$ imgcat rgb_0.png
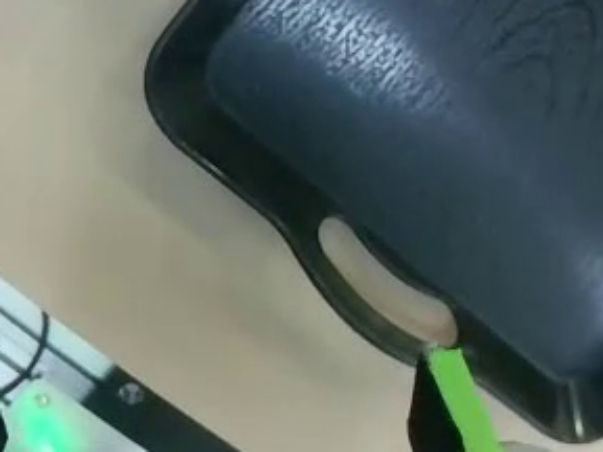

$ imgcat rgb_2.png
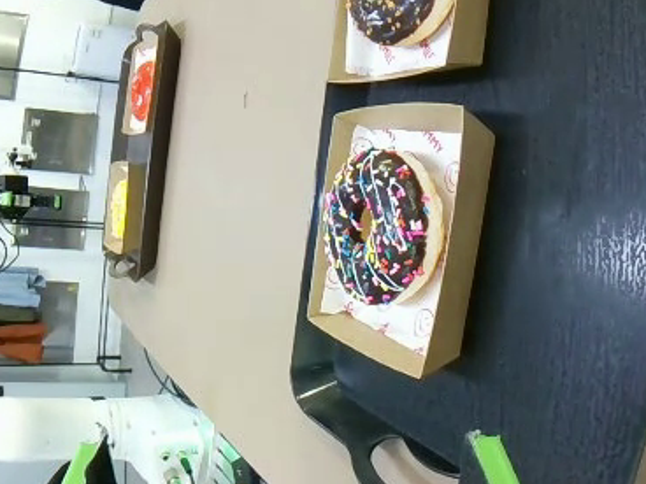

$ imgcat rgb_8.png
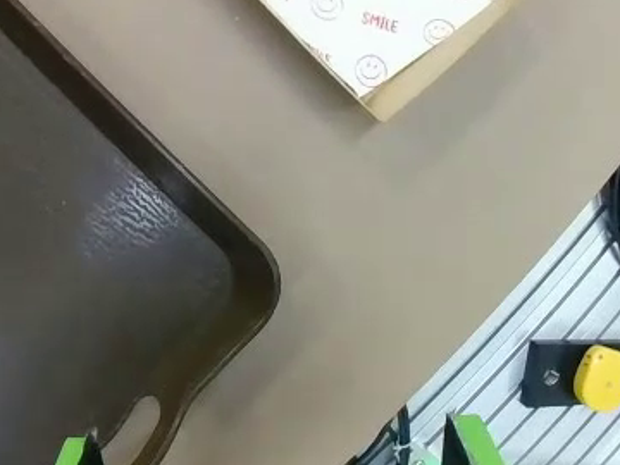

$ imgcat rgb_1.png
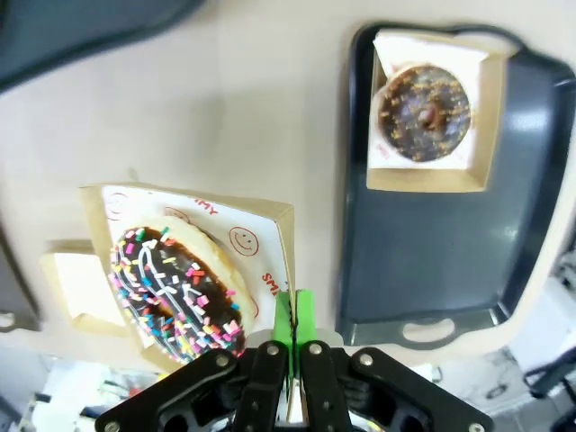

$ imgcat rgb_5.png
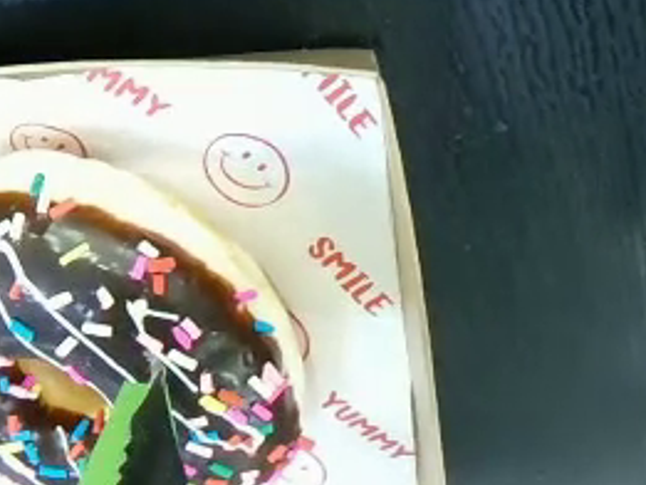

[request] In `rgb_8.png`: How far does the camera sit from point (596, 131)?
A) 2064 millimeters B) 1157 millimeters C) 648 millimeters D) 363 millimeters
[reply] D
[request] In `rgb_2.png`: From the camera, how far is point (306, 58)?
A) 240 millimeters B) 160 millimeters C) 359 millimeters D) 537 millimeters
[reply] D
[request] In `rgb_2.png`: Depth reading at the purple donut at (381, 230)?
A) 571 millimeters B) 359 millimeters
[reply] B
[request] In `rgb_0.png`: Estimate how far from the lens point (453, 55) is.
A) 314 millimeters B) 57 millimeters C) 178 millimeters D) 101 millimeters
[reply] A
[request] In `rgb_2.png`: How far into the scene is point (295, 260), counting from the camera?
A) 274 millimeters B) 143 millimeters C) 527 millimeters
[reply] C
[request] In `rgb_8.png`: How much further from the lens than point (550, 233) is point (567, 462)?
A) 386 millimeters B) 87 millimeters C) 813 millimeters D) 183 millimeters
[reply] D
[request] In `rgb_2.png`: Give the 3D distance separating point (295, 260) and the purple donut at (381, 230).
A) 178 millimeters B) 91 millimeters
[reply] A
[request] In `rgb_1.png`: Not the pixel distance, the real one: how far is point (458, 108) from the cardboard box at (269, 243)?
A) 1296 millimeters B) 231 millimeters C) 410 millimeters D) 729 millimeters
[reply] B
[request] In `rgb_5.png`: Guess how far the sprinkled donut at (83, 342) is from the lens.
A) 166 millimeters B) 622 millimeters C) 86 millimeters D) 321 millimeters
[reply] A
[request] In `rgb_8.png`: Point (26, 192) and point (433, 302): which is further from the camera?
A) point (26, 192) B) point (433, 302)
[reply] B
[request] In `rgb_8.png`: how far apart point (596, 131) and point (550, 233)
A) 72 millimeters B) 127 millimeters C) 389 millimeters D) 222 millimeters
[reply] A
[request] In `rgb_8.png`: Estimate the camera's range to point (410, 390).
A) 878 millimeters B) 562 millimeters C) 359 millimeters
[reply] C
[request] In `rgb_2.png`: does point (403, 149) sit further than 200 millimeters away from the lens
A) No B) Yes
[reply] B
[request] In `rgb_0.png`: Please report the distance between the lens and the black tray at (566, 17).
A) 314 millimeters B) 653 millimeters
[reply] A
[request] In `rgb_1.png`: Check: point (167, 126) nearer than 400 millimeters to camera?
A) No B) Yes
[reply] B
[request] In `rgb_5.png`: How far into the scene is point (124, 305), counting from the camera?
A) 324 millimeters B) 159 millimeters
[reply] B
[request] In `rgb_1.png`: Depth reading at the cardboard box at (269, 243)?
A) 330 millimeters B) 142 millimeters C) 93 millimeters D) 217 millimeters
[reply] B
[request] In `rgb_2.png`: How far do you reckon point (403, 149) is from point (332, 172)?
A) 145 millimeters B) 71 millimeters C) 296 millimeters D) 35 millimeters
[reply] B
